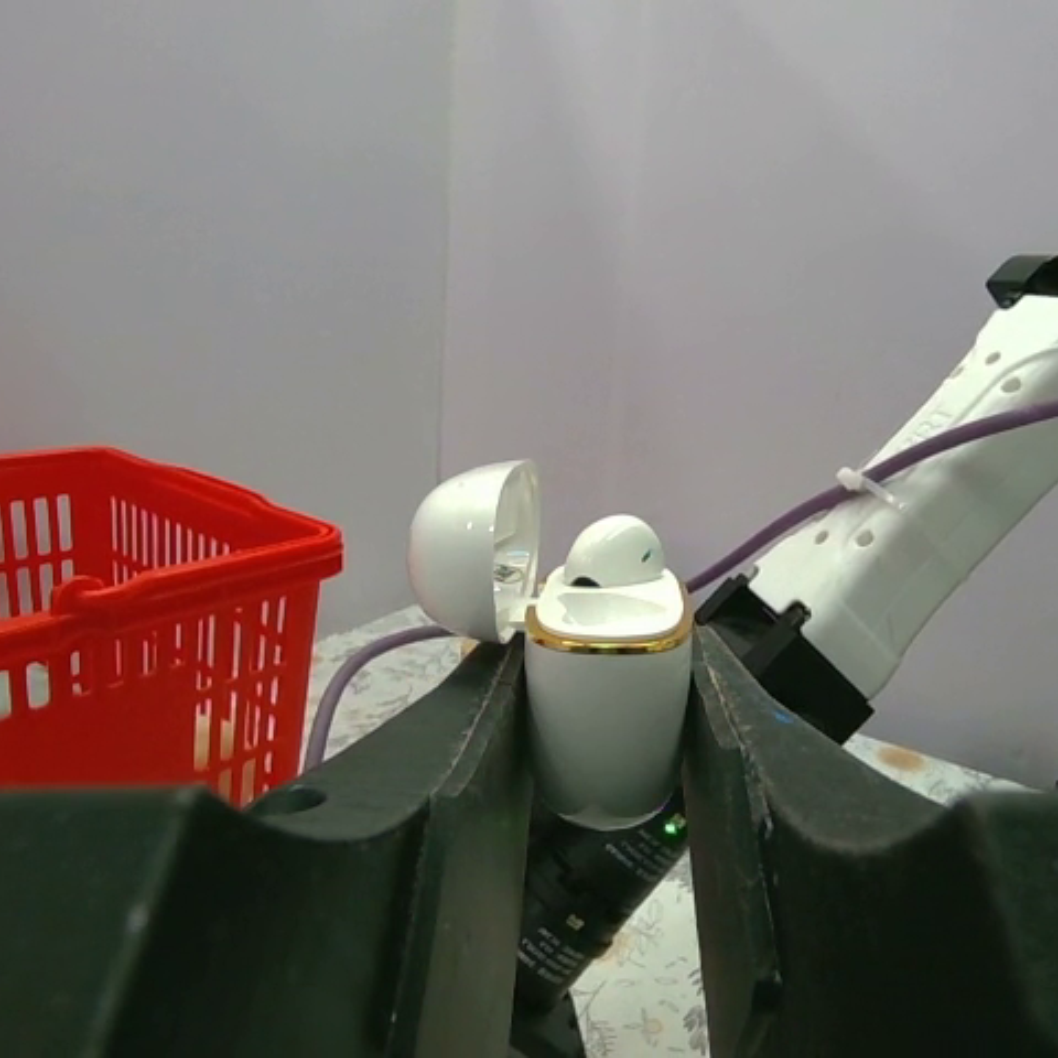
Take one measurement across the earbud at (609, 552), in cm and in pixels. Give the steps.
True size: about 1.4 cm
Edges: (569, 552), (662, 552)
Size in the image = 662 - 569 = 93 px
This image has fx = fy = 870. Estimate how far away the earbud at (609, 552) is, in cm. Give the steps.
Depth = focal length * true size / size in the image = 870 * 1.4 / 93 = 13.1 cm
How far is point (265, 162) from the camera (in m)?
0.780
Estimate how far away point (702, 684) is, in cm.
11.3
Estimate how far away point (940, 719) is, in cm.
82.0
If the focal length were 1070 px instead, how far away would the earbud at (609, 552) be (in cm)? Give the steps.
Depth = focal length * true size / size in the image = 1070 * 1.4 / 93 = 16.1 cm
